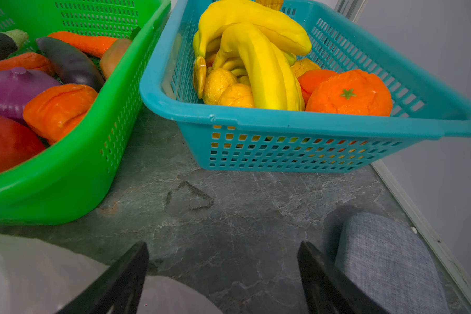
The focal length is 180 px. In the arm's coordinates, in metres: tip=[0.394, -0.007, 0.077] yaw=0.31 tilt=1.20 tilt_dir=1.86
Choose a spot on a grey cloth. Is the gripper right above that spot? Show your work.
Grey cloth: pixel (385, 258)
Going straight down, the gripper lands at: (215, 275)
Error right in the picture ≈ 0.130 m
Error up in the picture ≈ 0.007 m
Picture right, in the arm's axes = (cos(yaw), sin(yaw)) = (cos(0.31), sin(0.31)) = (0.952, 0.305)
Picture up, in the arm's axes = (-sin(yaw), cos(yaw)) = (-0.305, 0.952)
Move = error right × picture right + error up × picture up = 0.130 × (0.952, 0.305) + 0.007 × (-0.305, 0.952) = (0.122, 0.046) m
New position = tip + move = (0.394, -0.007) + (0.122, 0.046) = (0.516, 0.039) m
Distance to move = √(0.122² + 0.046²) = 0.130 m
Lined up (within 0.02 m)? 0.130 ≥ 0.02, so no
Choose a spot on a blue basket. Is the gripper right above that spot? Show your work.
Blue basket: pixel (294, 127)
Going straight down, the gripper lands at: (215, 275)
Error right in the picture ≈ 0.041 m
Error up in the picture ≈ 0.052 m
Picture right, in the arm's axes = (cos(yaw), sin(yaw)) = (cos(0.31), sin(0.31)) = (0.952, 0.305)
Picture up, in the arm's axes = (-sin(yaw), cos(yaw)) = (-0.305, 0.952)
Move = error right × picture right + error up × picture up = 0.041 × (0.952, 0.305) + 0.052 × (-0.305, 0.952) = (0.023, 0.062) m
New position = tip + move = (0.394, -0.007) + (0.023, 0.062) = (0.417, 0.055) m
Distance to move = √(0.023² + 0.062²) = 0.066 m
Lined up (within 0.02 m)? 0.066 ≥ 0.02, so no
